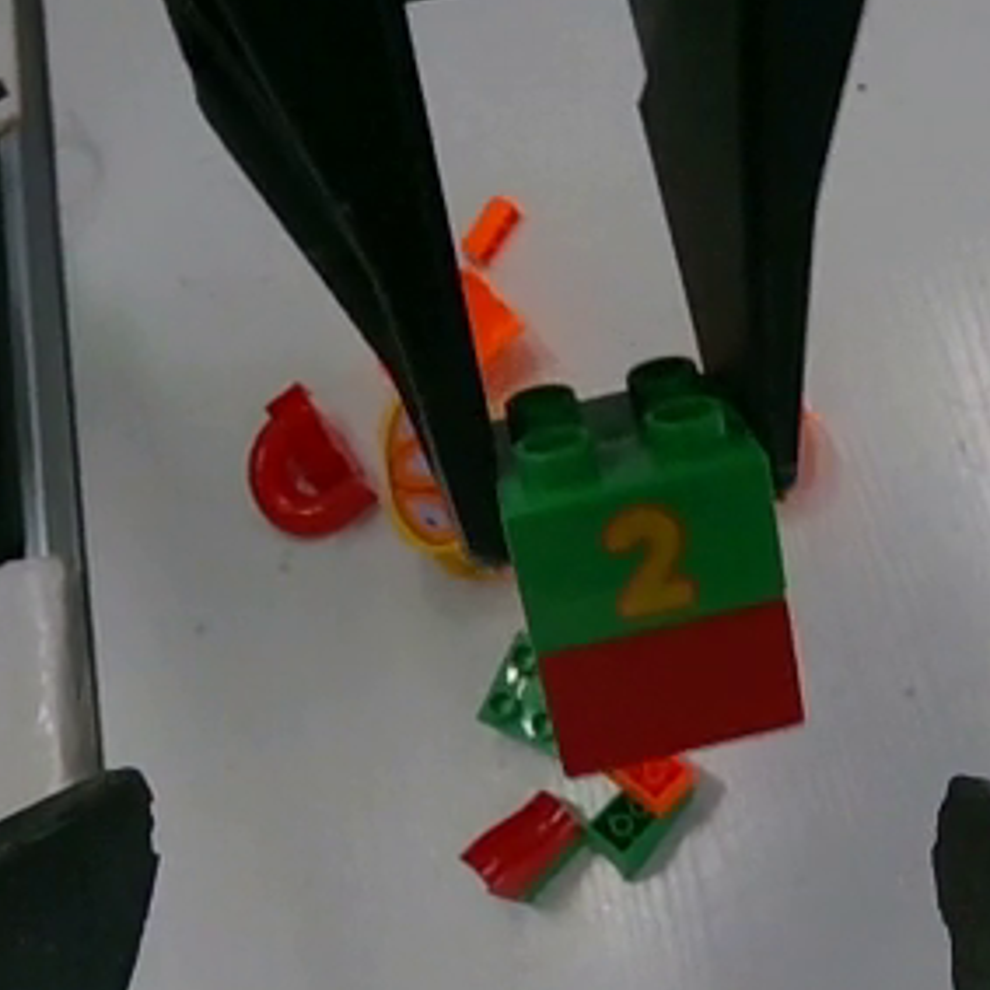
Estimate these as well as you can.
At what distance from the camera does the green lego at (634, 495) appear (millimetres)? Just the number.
158

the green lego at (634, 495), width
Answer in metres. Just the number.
0.031

